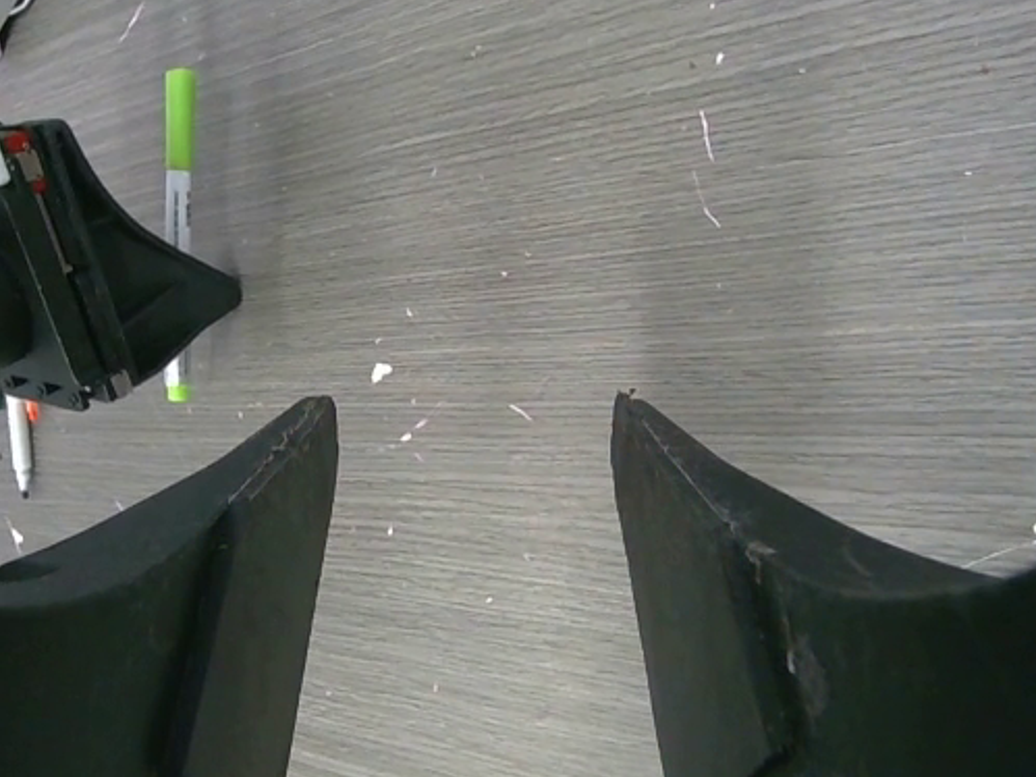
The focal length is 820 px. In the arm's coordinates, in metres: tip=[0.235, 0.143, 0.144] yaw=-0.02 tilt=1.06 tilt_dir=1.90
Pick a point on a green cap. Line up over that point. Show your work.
Green cap: pixel (179, 79)
Spot straight below the gripper: (689, 398)
Gap right in the image ≈ -0.199 m
Gap up in the image ≈ 0.132 m
Image right, in the arm's axes = (cos(yaw), sin(yaw)) = (cos(-0.02), sin(-0.02)) = (1.000, -0.020)
Image up, in the arm's axes = (-sin(yaw), cos(yaw)) = (0.020, 1.000)
Move = gap right · image right + gap up · image up = -0.199 · (1.000, -0.020) + 0.132 · (0.020, 1.000) = (-0.196, 0.136) m
Target = tip + move = (0.235, 0.143) + (-0.196, 0.136) = (0.039, 0.279) m
Distance to move = √((-0.196)² + 0.136²) = 0.239 m
Already lined up (within 0.02 m)? 0.239 ≥ 0.02, so no
